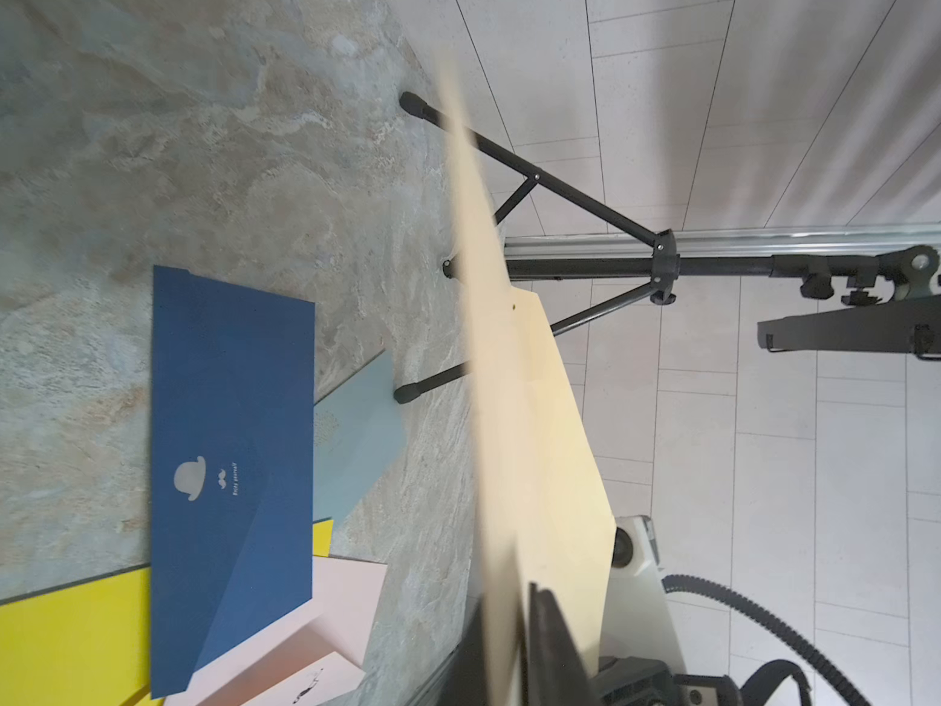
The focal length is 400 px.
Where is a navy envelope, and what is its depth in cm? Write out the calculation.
Location: (231, 389)
Edges: (231, 647), (233, 285)
Apparent size = sqrt((233 - 231)^2 + (647 - 285)^2) = 362 px
Real size ≈ 22.2 cm
Depth = focal length * real size / apparent size = 400 * 22.2 / 362 = 24.5 cm
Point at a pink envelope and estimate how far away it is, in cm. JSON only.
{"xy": [325, 628], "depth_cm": 35.9}
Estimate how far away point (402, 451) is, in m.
0.463
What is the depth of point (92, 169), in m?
0.190
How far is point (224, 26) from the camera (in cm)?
24.2
